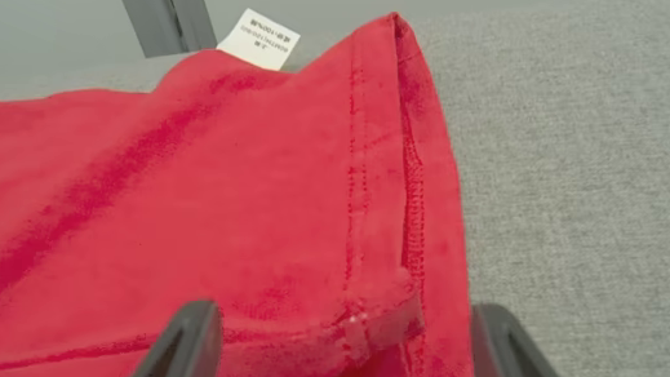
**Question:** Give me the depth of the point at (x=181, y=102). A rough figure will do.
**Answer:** 24 cm

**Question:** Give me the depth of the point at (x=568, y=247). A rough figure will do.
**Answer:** 17 cm

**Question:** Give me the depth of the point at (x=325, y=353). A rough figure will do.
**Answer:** 13 cm

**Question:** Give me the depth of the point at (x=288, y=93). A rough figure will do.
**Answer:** 24 cm

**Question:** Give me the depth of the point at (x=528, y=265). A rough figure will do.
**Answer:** 17 cm

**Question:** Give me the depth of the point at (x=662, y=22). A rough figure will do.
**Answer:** 27 cm

